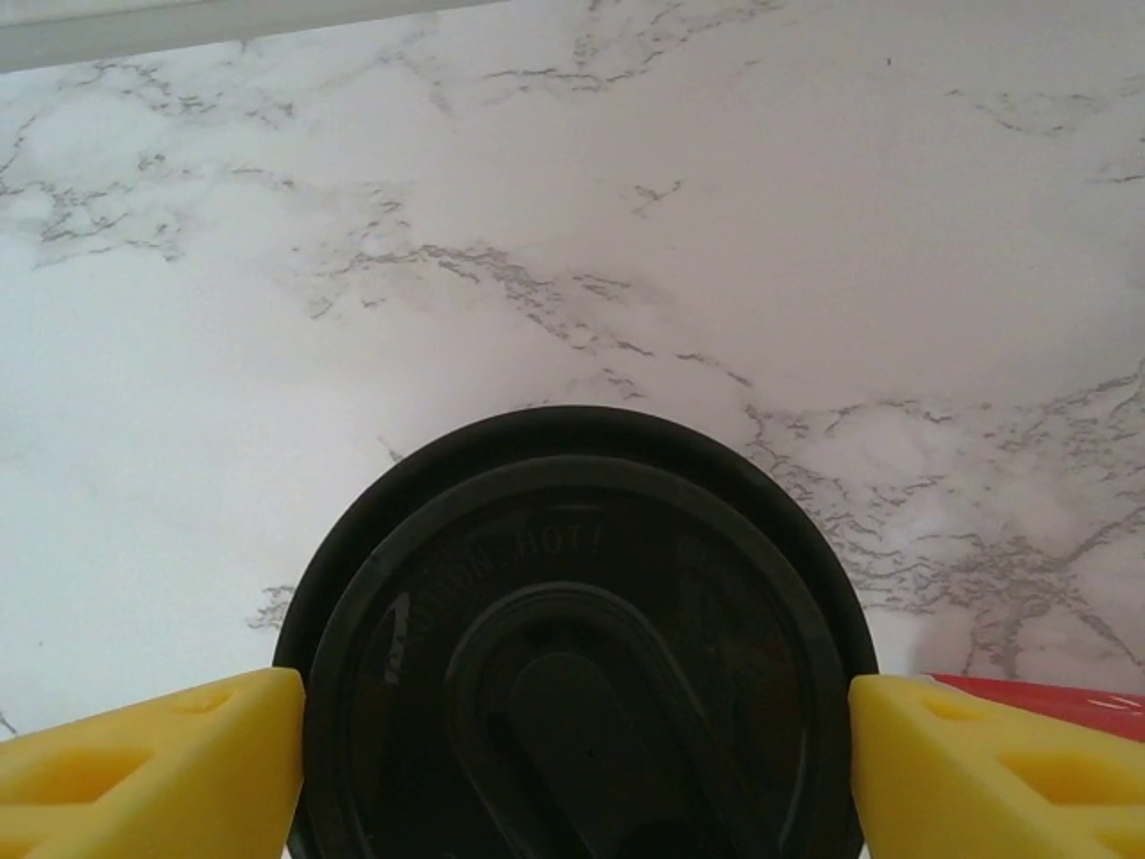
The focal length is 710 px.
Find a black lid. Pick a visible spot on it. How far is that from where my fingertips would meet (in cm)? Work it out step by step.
Where the fingertips would meet: pixel (576, 707), depth ≈ 9.3 cm
Black lid: pixel (575, 636), depth ≈ 9.3 cm
Forward = object depth − fingertip depth = 9.3 − 9.3 = 0.0 cm
Right of the fingertips ≈ 0.0 cm
Down from the fingertips ≈ -1.0 cm
Straight-line distance = √(forward² + right² + down²) = √(0.0² + 0.0² + (-1.0)²) = 1.0 cm
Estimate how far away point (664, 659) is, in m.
0.092
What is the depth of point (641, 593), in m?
0.095
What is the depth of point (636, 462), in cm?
10.0
